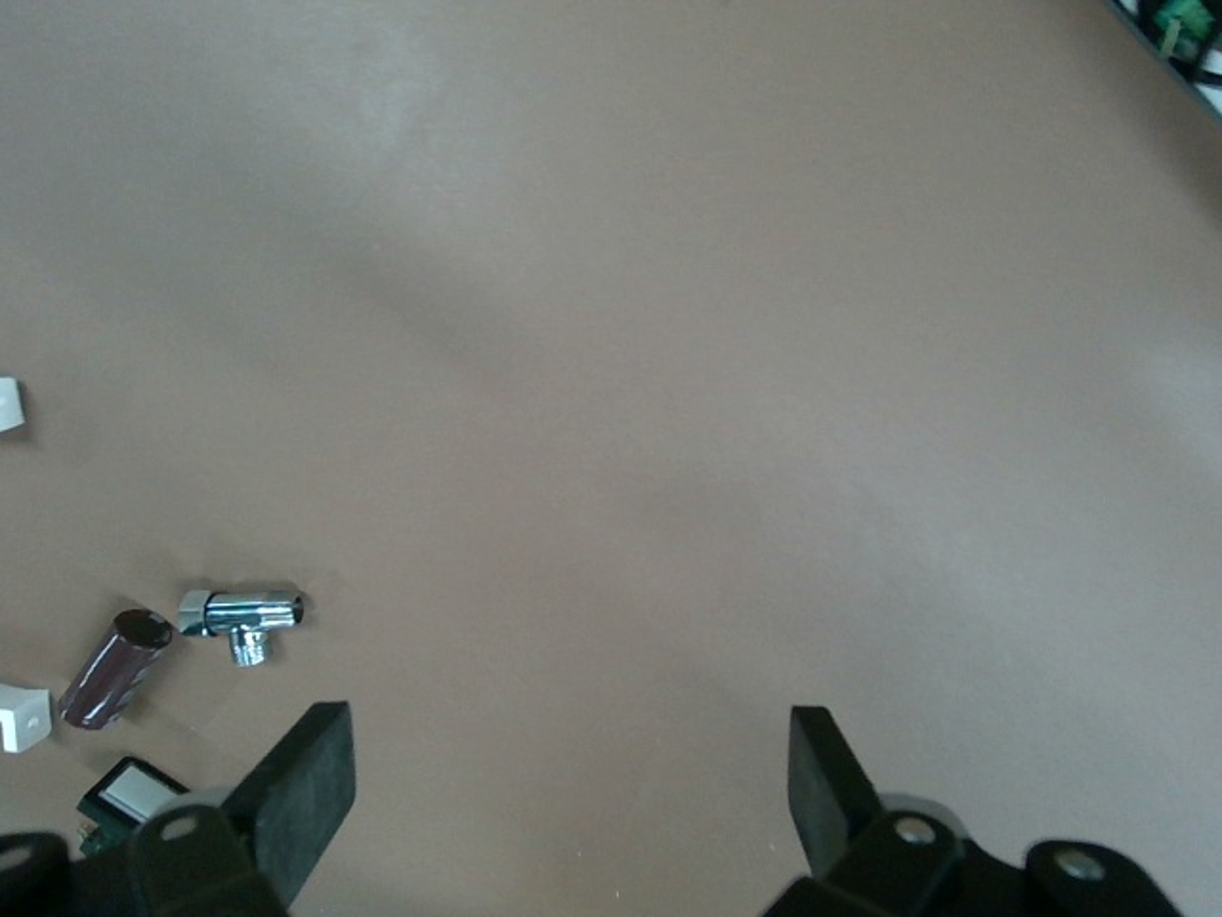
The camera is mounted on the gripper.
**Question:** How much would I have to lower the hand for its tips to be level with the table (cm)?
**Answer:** 23.0 cm.

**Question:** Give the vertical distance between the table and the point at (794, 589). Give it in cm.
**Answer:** 0.0 cm.

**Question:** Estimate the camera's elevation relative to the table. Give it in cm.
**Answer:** 37.9 cm.

